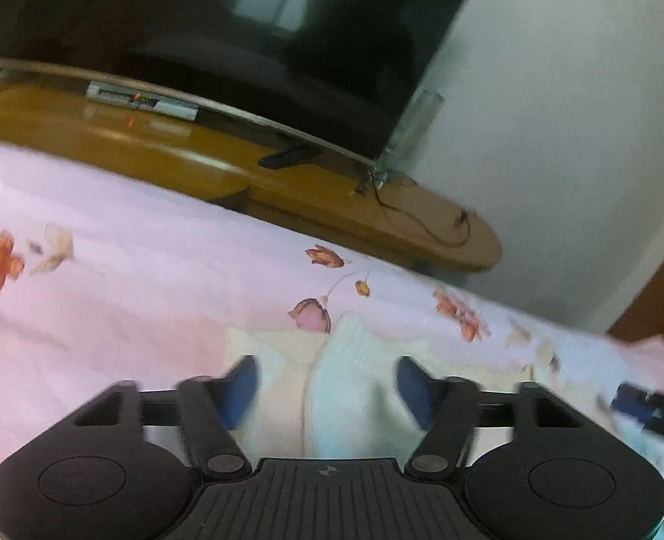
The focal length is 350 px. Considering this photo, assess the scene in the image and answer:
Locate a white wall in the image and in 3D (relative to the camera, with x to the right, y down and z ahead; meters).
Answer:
[561,120], at (0.764, -0.503, 0.898)

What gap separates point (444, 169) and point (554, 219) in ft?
1.720

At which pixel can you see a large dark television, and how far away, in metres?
[212,36], 0.529 metres

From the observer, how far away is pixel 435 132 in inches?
36.62

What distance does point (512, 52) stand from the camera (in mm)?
781

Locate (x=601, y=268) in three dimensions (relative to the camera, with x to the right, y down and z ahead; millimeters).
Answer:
(1261, -16, 1269)

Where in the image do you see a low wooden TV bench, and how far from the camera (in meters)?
(281, 176), 0.615 meters

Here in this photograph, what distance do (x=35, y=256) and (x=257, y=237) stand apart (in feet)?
0.557

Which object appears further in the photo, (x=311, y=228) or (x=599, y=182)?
(x=599, y=182)

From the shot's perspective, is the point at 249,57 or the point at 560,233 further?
the point at 560,233

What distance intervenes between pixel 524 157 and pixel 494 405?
1.145m

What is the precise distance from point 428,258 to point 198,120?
0.555 m

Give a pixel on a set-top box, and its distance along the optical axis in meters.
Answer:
[142, 102], 0.592 meters

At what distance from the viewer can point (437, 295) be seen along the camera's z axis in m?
0.329

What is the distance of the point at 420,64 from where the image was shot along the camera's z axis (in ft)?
1.964

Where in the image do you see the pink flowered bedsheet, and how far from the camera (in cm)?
(119, 293), 16.6 cm

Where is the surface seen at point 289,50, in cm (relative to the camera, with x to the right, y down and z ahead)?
(-8.0, -42.0, 56.8)

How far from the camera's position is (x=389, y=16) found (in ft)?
1.761

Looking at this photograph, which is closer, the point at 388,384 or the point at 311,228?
the point at 388,384

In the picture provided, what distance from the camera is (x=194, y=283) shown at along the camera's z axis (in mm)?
200

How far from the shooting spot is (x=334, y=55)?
58.1 cm

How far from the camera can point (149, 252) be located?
0.661 feet
